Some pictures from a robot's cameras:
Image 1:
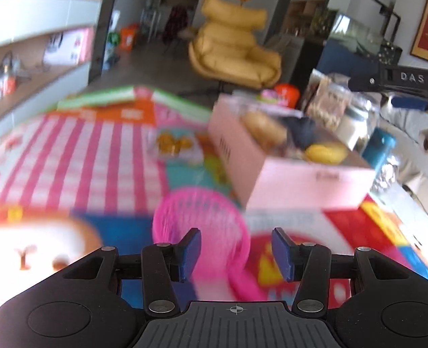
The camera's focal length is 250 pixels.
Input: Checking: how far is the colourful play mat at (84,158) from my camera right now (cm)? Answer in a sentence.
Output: The distance between the lens and the colourful play mat at (84,158) is 28.1 centimeters.
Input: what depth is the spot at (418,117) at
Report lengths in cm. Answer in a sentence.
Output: The spot at (418,117) lies at roughly 159.8 centimeters from the camera.
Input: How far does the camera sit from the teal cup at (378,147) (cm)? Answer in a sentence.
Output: In camera coordinates, the teal cup at (378,147) has a depth of 47.5 centimeters.
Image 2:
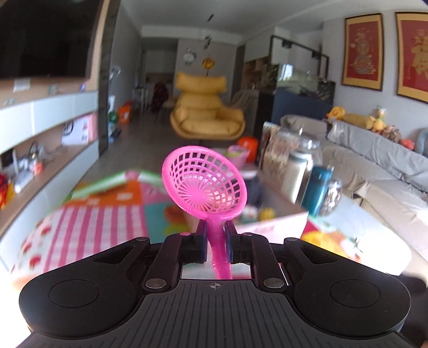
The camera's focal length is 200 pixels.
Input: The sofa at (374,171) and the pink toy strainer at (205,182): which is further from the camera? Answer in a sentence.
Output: Between the sofa at (374,171) and the pink toy strainer at (205,182), the greater distance from the camera belongs to the sofa.
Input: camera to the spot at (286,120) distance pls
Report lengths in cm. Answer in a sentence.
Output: The distance between the camera and the spot at (286,120) comes out to 208.1 centimeters.
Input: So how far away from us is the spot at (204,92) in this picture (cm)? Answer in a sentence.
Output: Along the camera's viewing axis, the spot at (204,92) is 228.6 centimeters out.
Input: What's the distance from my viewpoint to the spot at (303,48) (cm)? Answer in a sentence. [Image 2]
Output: The spot at (303,48) is at a depth of 208.3 centimeters.
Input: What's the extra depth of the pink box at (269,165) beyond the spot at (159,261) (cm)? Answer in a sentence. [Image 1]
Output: The front-to-back separation from the spot at (159,261) back to the pink box at (269,165) is 16.6 centimeters.
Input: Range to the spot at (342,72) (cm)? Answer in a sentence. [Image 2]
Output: The scene depth at the spot at (342,72) is 200.3 centimeters.
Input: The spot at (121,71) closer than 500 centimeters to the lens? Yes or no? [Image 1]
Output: yes
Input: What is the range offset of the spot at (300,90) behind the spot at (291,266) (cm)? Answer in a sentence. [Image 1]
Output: The depth gap between the spot at (291,266) and the farther spot at (300,90) is 213.2 centimeters.
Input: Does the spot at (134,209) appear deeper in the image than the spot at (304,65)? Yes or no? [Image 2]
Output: no
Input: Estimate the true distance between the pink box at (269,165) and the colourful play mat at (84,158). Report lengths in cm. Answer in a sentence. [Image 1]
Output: The straight-line distance between the pink box at (269,165) and the colourful play mat at (84,158) is 21.8 centimeters.
